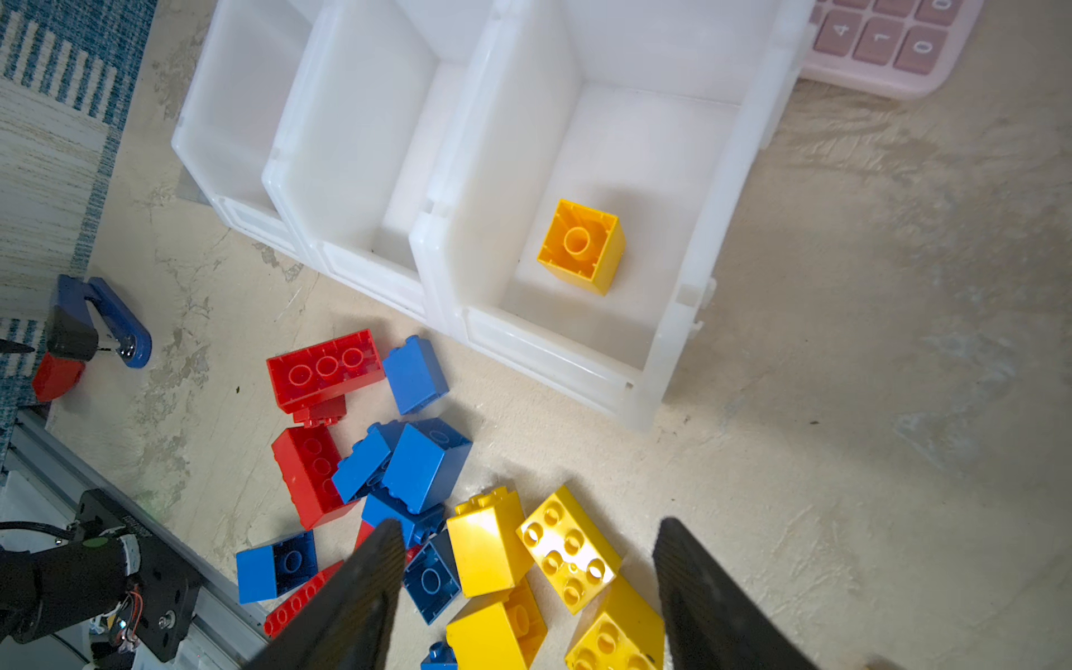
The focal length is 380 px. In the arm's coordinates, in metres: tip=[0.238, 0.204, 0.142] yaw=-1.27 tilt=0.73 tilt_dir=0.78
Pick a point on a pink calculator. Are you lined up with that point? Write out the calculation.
Pink calculator: pixel (888, 47)
Where the gripper would land if lowered straight down: (612, 462)
Offset right in the picture ≈ 0.135 m
Offset up in the picture ≈ 0.180 m
Picture right, in the arm's axes = (cos(yaw), sin(yaw)) = (cos(-1.27), sin(-1.27)) = (0.296, -0.955)
Picture up, in the arm's axes = (-sin(yaw), cos(yaw)) = (0.955, 0.296)
Move = offset right × picture right + offset up × picture up = 0.135 × (0.296, -0.955) + 0.180 × (0.955, 0.296) = (0.212, -0.076) m
Goal = tip + move = (0.238, 0.204) + (0.212, -0.076) = (0.450, 0.128) m
Distance to move = √(0.212² + (-0.076)²) = 0.225 m
Lined up (within 0.02 m)? 0.225 ≥ 0.02, so no
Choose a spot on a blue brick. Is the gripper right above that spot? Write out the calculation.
Blue brick: pixel (411, 364)
Where the gripper would land if lowered straight down: (612, 462)
Offset right in the picture ≈ -0.126 m
Offset up in the picture ≈ 0.055 m
Picture right, in the arm's axes = (cos(yaw), sin(yaw)) = (cos(-1.27), sin(-1.27)) = (0.296, -0.955)
Picture up, in the arm's axes = (-sin(yaw), cos(yaw)) = (0.955, 0.296)
Move = offset right × picture right + offset up × picture up = -0.126 × (0.296, -0.955) + 0.055 × (0.955, 0.296) = (0.015, 0.137) m
Goal = tip + move = (0.238, 0.204) + (0.015, 0.137) = (0.253, 0.341) m
Distance to move = √(0.015² + 0.137²) = 0.138 m
Lined up (within 0.02 m)? 0.138 ≥ 0.02, so no
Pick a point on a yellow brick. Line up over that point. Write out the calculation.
Yellow brick: pixel (578, 561)
Where the gripper would land if lowered straight down: (612, 462)
Offset right in the picture ≈ -0.016 m
Offset up in the picture ≈ -0.044 m
Picture right, in the arm's axes = (cos(yaw), sin(yaw)) = (cos(-1.27), sin(-1.27)) = (0.296, -0.955)
Picture up, in the arm's axes = (-sin(yaw), cos(yaw)) = (0.955, 0.296)
Move = offset right × picture right + offset up × picture up = -0.016 × (0.296, -0.955) + (-0.044) × (0.955, 0.296) = (-0.047, 0.002) m
Goal = tip + move = (0.238, 0.204) + (-0.047, 0.002) = (0.191, 0.206) m
Distance to move = √((-0.047)² + 0.002²) = 0.047 m
Lined up before moving (within 0.02 m)? 0.047 ≥ 0.02, so no
